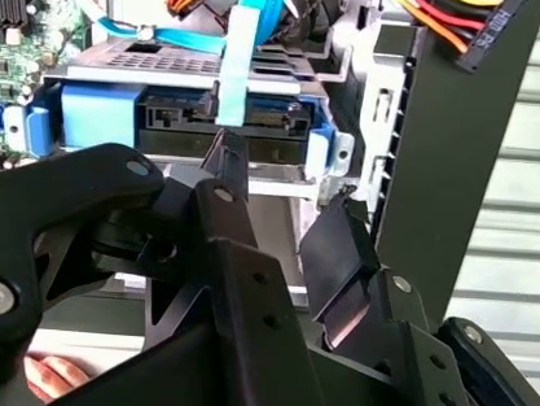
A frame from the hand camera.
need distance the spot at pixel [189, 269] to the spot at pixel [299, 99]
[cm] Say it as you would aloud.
Twelve centimetres
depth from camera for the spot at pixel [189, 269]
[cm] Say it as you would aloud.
Ten centimetres
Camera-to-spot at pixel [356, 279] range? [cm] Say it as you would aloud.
Thirteen centimetres
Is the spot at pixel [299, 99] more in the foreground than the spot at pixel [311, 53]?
Yes
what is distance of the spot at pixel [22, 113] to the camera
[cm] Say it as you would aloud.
Nineteen centimetres
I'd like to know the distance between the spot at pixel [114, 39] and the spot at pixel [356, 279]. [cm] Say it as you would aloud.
Twenty-one centimetres
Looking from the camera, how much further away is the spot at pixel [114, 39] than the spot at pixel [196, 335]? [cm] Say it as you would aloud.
Twenty centimetres
